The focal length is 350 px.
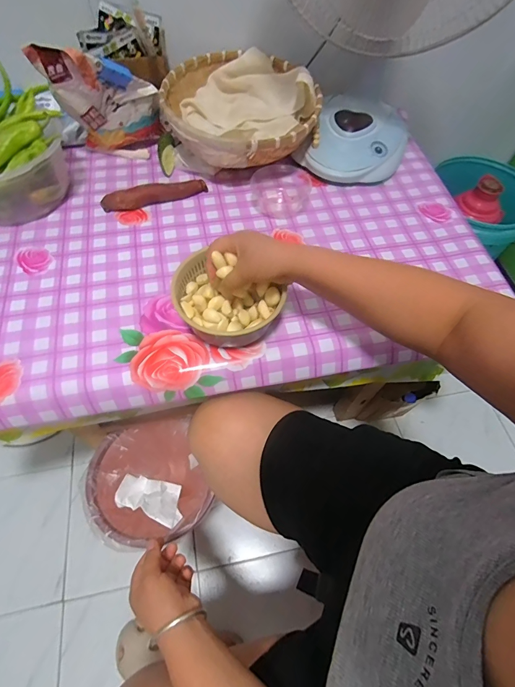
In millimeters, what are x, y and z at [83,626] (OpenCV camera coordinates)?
(-377, 612, 759)

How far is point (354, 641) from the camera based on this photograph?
0.857 feet

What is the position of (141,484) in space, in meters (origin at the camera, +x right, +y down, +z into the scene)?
(-0.224, 0.273, 0.676)

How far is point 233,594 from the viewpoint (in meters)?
0.807

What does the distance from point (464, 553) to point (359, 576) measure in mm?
92

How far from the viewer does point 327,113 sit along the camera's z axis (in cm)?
73.8

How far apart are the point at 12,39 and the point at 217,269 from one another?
68.4 cm

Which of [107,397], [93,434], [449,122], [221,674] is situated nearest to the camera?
[221,674]

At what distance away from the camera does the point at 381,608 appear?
26.2 cm

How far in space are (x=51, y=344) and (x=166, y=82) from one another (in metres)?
0.525

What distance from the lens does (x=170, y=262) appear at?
0.592m

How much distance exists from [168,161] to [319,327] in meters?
0.462

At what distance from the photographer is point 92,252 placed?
1.962 feet

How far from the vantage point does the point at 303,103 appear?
692 mm

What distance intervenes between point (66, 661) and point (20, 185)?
0.933m

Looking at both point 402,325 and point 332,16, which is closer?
point 402,325

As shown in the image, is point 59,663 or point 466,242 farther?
point 59,663

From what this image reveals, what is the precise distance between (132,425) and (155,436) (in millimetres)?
64

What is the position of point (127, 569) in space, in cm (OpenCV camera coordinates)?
(-29.9, 52.0, 80.5)

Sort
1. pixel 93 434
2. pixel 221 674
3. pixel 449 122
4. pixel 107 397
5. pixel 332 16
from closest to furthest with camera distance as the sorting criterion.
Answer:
pixel 221 674, pixel 107 397, pixel 332 16, pixel 93 434, pixel 449 122

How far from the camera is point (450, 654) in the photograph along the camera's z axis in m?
0.217

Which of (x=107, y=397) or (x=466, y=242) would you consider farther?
(x=466, y=242)

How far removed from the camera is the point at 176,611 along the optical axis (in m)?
0.394
